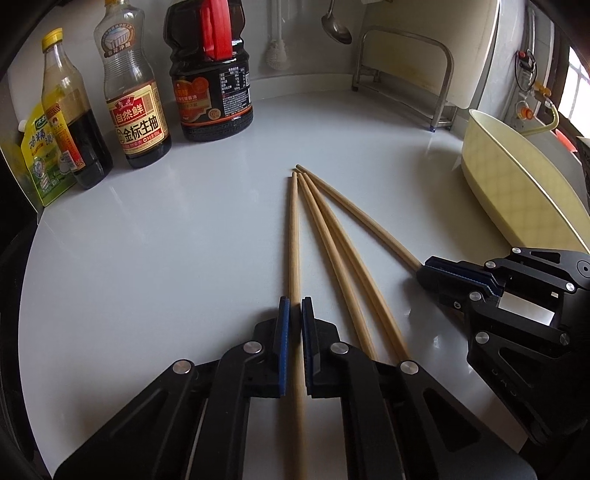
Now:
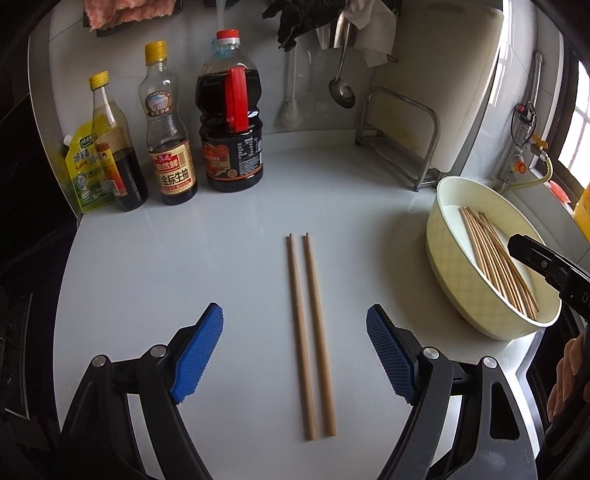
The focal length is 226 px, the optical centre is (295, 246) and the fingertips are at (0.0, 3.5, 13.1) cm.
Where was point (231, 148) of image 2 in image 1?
[211, 81]
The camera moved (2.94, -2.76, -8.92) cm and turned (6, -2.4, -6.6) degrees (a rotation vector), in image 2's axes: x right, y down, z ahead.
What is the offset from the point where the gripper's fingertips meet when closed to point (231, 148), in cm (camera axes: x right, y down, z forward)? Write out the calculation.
Match in image 1: (211, 81)
Lens distortion: too large to triangulate
Estimated depth ≈ 29.9 cm
Right of the camera ≈ -9.3 cm
Down from the camera ≈ -14.2 cm
Offset = (right, down, depth) - fingertips = (-9.3, -14.2, 29.9) - (0.0, 3.5, 13.1) = (-9.3, -17.7, 16.8) cm
If I closed now, would that point be between the fingertips? no
